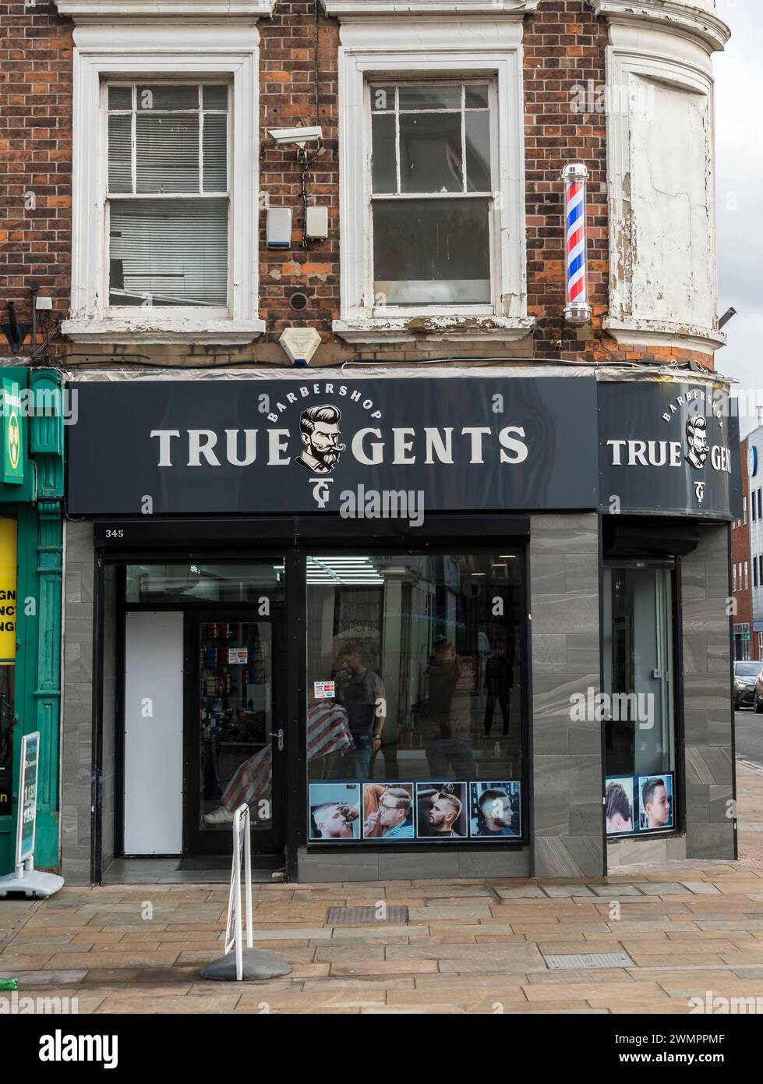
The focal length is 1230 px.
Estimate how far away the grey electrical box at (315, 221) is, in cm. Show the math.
Endpoints: (316, 206), (316, 240)
Real size ≈ 28.6 cm
Apparent size = 240 - 206 = 34 px
Distance = focal length · real size / apparent size = 1230 · 28.6 / 34 = 1034.6 cm
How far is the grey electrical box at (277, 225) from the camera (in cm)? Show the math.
Endpoints: (279, 207), (279, 248)
Real size ≈ 34.2 cm
Apparent size = 248 - 207 = 41 px
Distance = focal length · real size / apparent size = 1230 · 34.2 / 41 = 1026.0 cm
